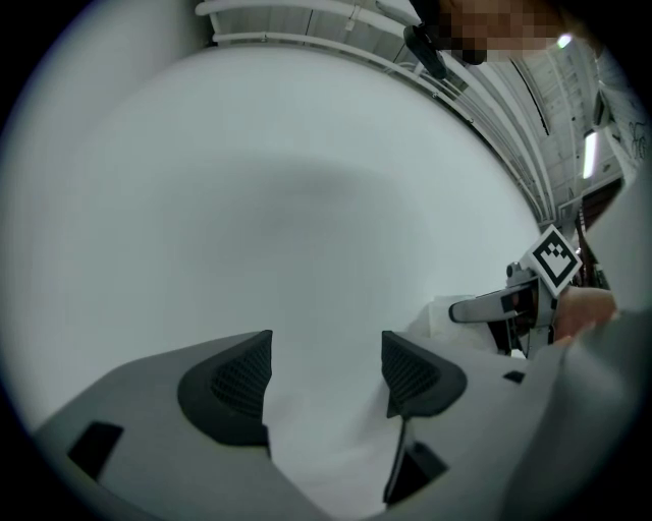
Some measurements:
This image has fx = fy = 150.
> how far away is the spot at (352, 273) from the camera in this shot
About 18.6 cm.
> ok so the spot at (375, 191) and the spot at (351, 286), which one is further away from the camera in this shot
It's the spot at (375, 191).
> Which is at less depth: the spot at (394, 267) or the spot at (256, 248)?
That would be the spot at (256, 248).
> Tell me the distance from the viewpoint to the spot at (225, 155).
The depth is 17.8 cm.
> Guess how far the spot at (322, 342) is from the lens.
Maybe 15.8 cm.
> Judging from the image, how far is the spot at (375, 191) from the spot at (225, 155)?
Approximately 23.8 cm.
